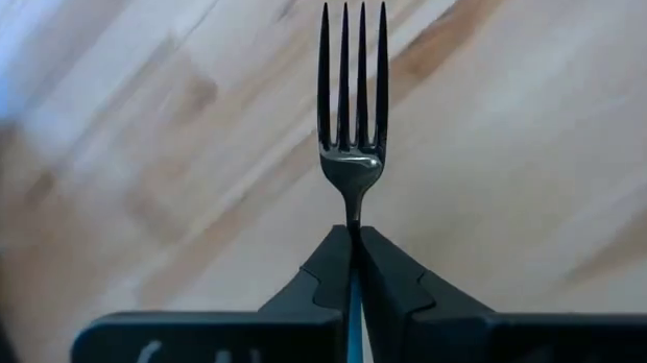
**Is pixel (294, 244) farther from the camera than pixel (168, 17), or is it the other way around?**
pixel (168, 17)

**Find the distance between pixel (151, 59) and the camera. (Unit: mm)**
173 mm

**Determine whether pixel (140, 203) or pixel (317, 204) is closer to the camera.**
pixel (317, 204)

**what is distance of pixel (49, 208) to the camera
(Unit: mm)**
184 mm

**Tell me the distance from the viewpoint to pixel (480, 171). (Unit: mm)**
131 mm

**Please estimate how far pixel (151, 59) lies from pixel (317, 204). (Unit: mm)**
115 mm

